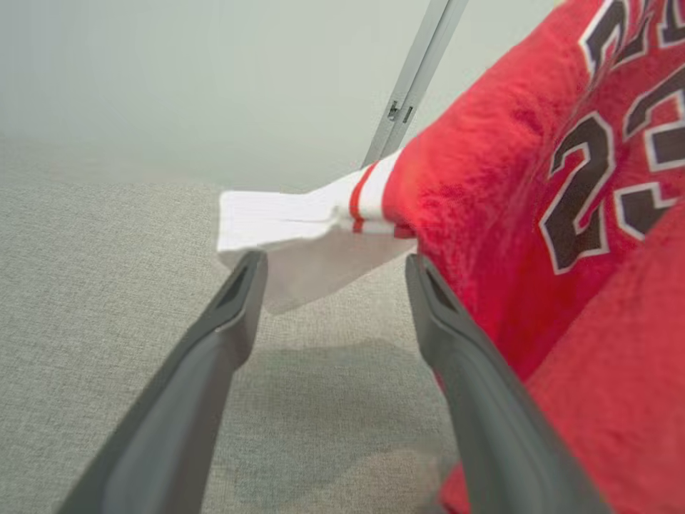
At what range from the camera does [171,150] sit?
2.085 feet

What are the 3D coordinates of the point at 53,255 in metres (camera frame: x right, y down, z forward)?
(-0.210, -0.001, 0.235)

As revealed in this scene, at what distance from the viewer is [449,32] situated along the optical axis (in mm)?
622

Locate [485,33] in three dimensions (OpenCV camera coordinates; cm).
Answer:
(26.9, -41.8, 63.5)

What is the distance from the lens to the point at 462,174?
0.361 ft

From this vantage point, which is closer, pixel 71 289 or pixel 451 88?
pixel 71 289

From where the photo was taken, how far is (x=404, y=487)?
0.209 metres

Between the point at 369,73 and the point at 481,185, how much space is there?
0.612 meters

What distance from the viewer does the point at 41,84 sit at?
53.2 cm

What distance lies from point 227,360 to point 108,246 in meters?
0.246

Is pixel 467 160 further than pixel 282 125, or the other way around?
pixel 282 125

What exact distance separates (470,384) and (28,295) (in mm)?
263

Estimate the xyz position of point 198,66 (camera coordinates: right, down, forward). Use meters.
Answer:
(-0.248, -0.330, 0.567)

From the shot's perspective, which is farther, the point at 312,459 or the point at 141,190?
the point at 141,190

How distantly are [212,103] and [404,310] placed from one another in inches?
20.39

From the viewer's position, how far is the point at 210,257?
0.295 meters

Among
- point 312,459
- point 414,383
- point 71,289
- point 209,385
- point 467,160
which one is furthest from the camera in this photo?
point 414,383

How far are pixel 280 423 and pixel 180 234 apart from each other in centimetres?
19.0

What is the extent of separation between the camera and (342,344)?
10.78 inches

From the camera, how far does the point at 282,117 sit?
0.645 meters

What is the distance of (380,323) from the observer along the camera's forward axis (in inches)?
12.20

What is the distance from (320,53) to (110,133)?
0.409m

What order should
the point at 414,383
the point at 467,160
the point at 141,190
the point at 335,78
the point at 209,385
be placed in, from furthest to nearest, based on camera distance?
the point at 335,78, the point at 141,190, the point at 414,383, the point at 467,160, the point at 209,385
